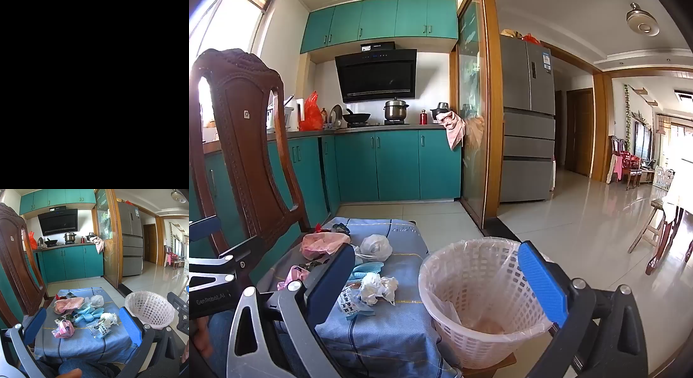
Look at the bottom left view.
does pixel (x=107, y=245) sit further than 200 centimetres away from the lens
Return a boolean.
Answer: false
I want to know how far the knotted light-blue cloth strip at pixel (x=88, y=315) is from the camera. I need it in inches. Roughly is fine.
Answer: approximately 14 inches
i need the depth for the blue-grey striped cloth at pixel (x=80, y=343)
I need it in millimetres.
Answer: approximately 266 millimetres
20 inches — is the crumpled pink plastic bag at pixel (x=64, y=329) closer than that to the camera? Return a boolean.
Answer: true
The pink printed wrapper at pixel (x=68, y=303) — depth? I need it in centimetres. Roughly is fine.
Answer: approximately 38 centimetres
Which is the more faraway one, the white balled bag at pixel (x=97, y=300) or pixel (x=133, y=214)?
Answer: pixel (x=133, y=214)
